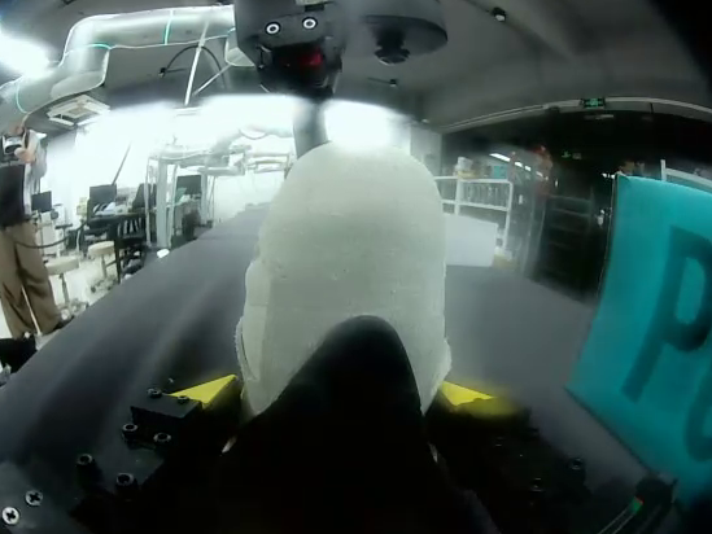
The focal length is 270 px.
How far is point column 450, row 71 from me, looking through this camera? (Unit: metres) Roughly is fine. Answer in JSON.

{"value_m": 3.3}

What is the depth value of point column 206, row 228? (Unit: metres) Roughly is fine. Answer in JSON.

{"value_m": 3.0}

I want to know how far point column 357, row 79 is from the camera. (Unit: metres) Roughly is fine. Answer in JSON.

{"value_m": 4.1}

Would point column 153, row 255 be more than 0.7 meters from the camera in this shot? Answer in JSON.

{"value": true}

Of the two, point column 396, row 90 and point column 154, row 351, which one is farther back? Answer in JSON.

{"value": "point column 396, row 90"}

